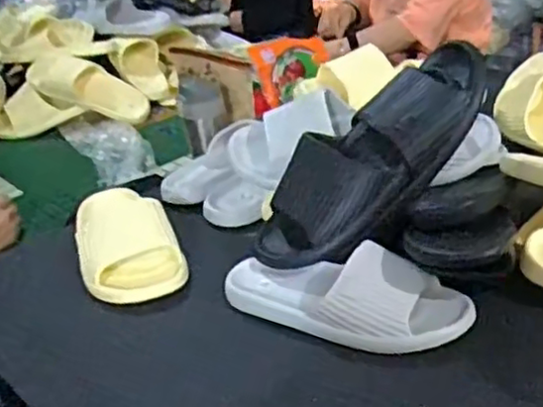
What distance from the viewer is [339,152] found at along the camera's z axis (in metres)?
0.761

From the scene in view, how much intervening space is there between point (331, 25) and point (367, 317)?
44.79 inches

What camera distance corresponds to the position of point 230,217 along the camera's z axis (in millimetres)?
913

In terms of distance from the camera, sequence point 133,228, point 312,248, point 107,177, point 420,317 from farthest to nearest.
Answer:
point 107,177 > point 133,228 > point 312,248 > point 420,317

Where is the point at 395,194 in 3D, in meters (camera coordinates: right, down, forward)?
(0.134, -0.010, 0.725)

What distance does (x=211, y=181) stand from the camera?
0.964 meters

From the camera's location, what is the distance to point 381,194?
728 mm

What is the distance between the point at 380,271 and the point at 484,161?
0.241 m

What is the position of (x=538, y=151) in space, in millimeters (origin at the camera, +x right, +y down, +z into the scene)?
(389, -78, 948)

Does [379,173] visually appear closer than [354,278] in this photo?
No

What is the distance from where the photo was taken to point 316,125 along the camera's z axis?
829 mm

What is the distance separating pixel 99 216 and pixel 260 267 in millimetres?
237

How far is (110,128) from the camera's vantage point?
4.850 ft

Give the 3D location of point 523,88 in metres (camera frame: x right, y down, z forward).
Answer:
(0.386, -0.179, 1.003)

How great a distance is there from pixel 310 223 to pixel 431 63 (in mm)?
229

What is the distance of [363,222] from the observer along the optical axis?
72.6cm

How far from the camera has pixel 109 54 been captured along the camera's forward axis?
1.661 meters

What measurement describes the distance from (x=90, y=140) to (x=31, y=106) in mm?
229

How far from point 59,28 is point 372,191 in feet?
3.869

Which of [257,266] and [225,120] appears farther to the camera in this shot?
[225,120]

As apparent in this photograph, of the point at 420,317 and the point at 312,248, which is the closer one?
the point at 420,317

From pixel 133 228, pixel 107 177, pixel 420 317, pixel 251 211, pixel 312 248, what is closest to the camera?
pixel 420 317

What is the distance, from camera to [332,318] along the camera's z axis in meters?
0.664
